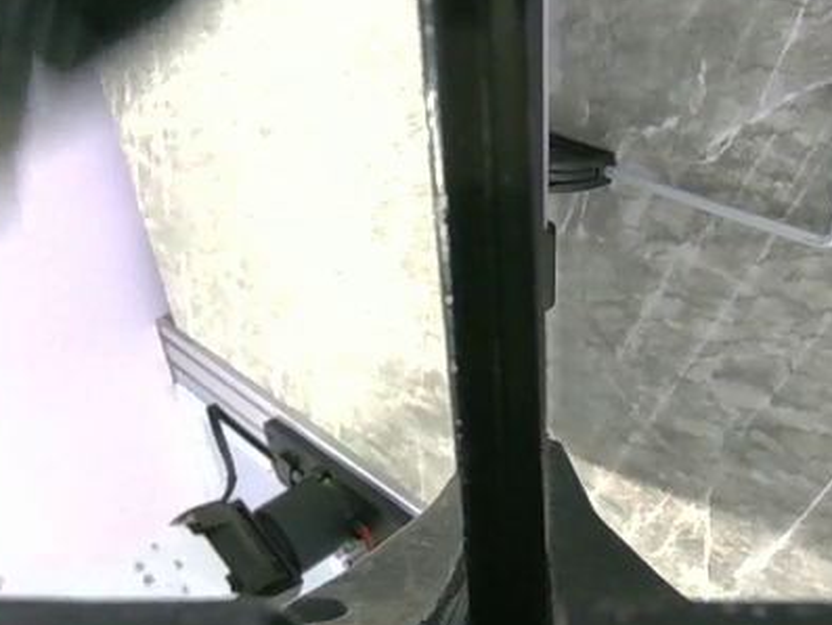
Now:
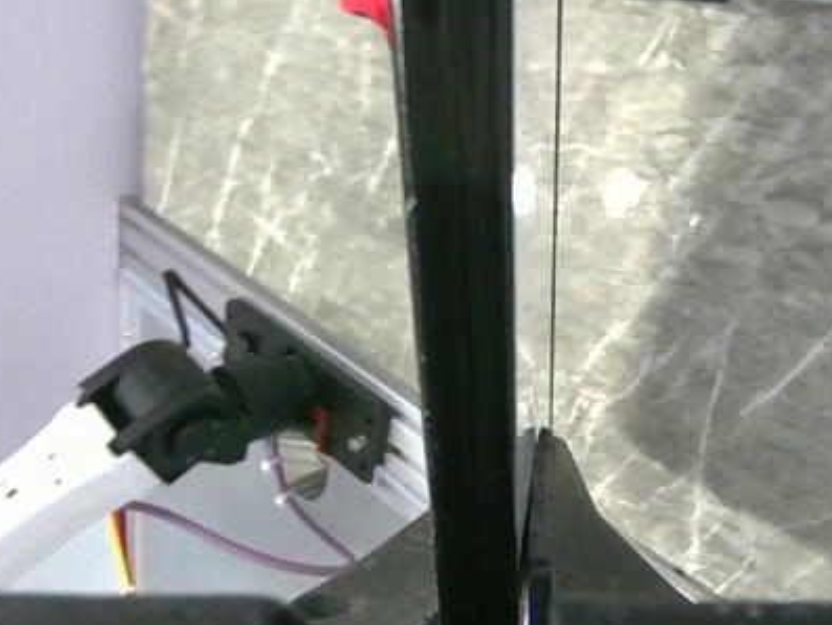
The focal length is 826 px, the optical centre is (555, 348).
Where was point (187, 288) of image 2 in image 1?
[229, 416]
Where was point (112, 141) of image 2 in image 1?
[133, 276]
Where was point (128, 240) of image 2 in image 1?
[173, 356]
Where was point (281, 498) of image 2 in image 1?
hidden
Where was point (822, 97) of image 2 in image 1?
[748, 280]
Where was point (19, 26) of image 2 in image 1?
[16, 204]
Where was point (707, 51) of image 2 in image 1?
[622, 225]
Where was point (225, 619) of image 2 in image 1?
on the gripper
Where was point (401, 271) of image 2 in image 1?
[401, 408]
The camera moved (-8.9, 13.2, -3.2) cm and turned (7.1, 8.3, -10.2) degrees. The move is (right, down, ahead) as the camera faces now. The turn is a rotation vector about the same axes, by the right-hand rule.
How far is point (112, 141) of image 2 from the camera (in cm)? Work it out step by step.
Match in image 1: (133, 276)
Lens distortion: small
Without the rotation = (133, 276) rotated by (-7.1, -8.3, 10.2) degrees = (-13, 286)
Shift in y = 286 - 141 = 145 px
Pixels from centre = 286 - 348 = -62 px
Depth = (focal length · move down - pixels from centre · move ahead) / shift = (826 · 13.2 - (-62) · (-3.2)) / 145 = (10903.2 - 198.4) / 145 = 10704.8 / 145 = 73.8 cm
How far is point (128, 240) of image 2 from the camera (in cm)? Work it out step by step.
Match in image 1: (173, 356)
Lens distortion: small
Without the rotation = (173, 356) rotated by (-7.1, -8.3, 10.2) degrees = (10, 378)
Shift in y = 378 - 240 = 138 px
Pixels from centre = 378 - 348 = 30 px
Depth = (focal length · move down - pixels from centre · move ahead) / shift = (826 · 13.2 - 30 · (-3.2)) / 138 = (10903.2 - (-96)) / 138 = 10999.2 / 138 = 79.7 cm
